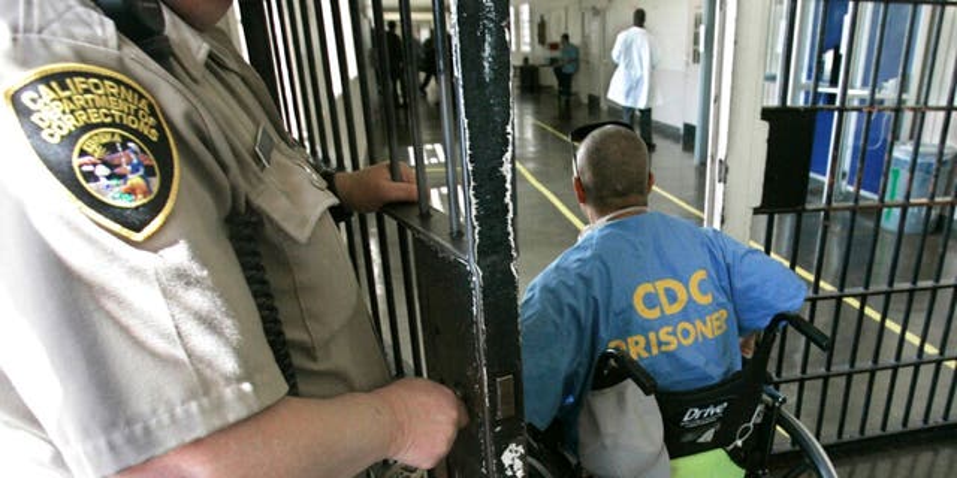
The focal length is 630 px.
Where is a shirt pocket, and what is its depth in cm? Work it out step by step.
Position in the image: (292, 193)
Opposite edges: (275, 147), (308, 238)
Span in pixels = sqrt((308 - 275)^2 + (238 - 147)^2) = 97 px
Real span ≈ 14.6 cm
Distance = focal length * real span / span in pixels = 630 * 14.6 / 97 = 94.8 cm
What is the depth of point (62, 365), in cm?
71.3
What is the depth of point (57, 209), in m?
0.703
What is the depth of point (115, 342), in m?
0.725
